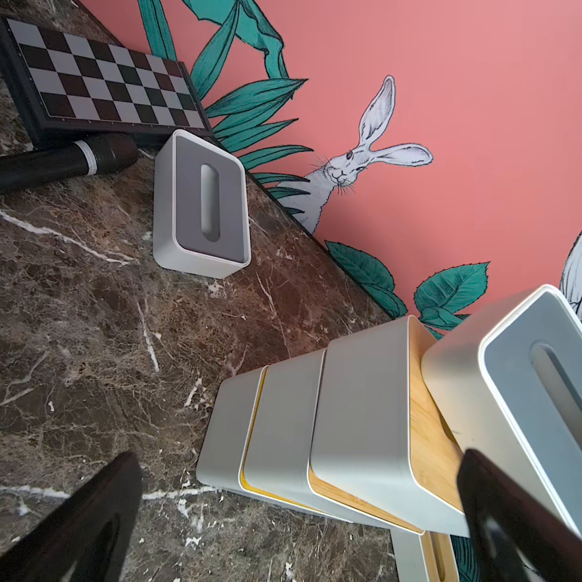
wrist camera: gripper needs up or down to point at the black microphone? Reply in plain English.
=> To face the black microphone head-on, the arm should shift in its camera frame up.
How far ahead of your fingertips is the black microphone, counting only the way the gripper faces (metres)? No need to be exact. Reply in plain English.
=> Moving straight along its axis, the tool tip reaches the level of the black microphone after 0.27 m.
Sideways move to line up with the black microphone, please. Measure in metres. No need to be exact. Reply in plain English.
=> Compared with the fingertips, the black microphone sits off to the side by 0.28 m to the left.
